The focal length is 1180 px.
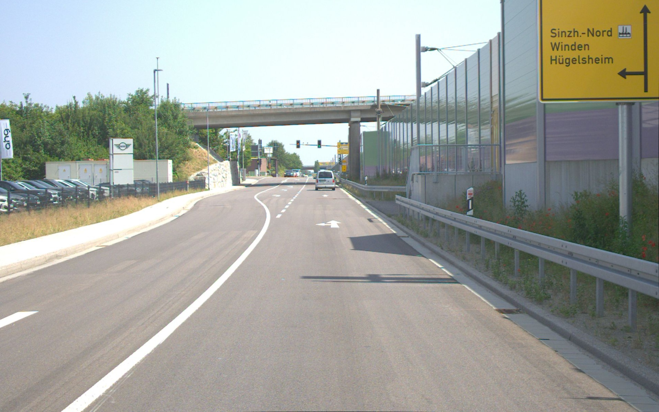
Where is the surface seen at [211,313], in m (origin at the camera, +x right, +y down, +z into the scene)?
(-1.37, 1.32, 13.98)

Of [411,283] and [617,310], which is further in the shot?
[411,283]

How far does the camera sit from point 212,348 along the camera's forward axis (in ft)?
36.3

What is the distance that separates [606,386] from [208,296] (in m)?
7.78

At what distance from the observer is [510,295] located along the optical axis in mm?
15963

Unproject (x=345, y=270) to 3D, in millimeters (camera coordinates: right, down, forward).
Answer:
(312, 1178, 20265)

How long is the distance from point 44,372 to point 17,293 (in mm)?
7870

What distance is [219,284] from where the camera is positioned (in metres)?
17.8

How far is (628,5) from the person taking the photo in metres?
17.4

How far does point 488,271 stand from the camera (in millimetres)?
19803

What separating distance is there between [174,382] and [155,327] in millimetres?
3549

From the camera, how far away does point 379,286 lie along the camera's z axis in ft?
57.4

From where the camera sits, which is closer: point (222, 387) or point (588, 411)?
point (588, 411)

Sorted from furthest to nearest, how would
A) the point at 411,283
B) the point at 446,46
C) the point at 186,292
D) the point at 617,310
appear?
the point at 446,46 → the point at 411,283 → the point at 186,292 → the point at 617,310

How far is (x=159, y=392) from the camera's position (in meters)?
8.79

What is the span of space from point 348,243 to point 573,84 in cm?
1135

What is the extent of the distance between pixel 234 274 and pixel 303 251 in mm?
6144

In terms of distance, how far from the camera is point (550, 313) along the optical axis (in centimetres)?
1377

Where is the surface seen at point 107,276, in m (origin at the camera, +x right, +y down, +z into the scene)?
(-3.71, 1.25, 19.89)

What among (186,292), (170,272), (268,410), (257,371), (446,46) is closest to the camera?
(268,410)

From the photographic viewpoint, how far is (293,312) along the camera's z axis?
560 inches

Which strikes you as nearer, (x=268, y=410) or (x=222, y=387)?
(x=268, y=410)

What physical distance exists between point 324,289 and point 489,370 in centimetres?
716
